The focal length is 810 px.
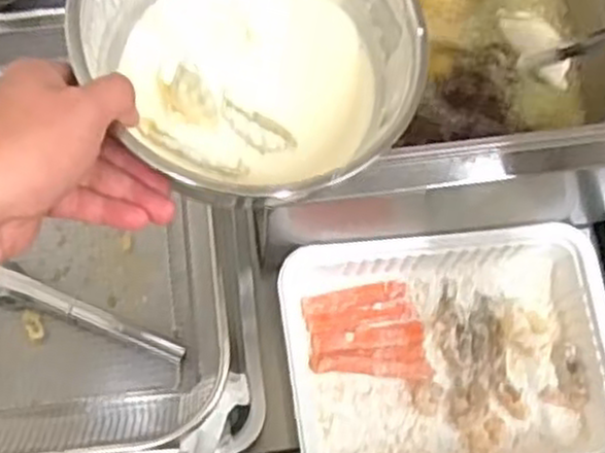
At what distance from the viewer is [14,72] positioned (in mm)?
381

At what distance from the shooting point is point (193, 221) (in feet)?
2.32

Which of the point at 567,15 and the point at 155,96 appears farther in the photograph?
the point at 567,15

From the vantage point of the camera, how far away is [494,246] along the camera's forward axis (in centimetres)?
67.1

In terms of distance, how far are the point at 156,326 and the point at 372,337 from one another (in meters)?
0.18

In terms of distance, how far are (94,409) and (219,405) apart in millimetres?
114

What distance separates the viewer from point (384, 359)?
0.65m

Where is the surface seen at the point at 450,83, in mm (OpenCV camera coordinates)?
(115, -110, 646)

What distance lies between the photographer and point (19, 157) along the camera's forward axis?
34.5cm

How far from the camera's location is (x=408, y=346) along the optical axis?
2.169 feet

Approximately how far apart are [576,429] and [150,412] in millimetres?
344

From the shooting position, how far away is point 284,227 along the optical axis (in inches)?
25.64

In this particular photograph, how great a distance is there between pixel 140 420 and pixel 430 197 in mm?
305

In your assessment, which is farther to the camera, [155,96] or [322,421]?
[322,421]

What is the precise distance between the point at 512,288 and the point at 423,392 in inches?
4.93

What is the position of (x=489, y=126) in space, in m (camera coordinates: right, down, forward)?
(0.143, -0.076, 0.638)

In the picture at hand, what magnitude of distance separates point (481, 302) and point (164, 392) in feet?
0.91

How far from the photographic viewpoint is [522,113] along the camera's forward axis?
0.64 m

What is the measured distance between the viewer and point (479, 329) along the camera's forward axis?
678mm

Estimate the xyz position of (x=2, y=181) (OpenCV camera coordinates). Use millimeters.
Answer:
(-128, -19, 339)
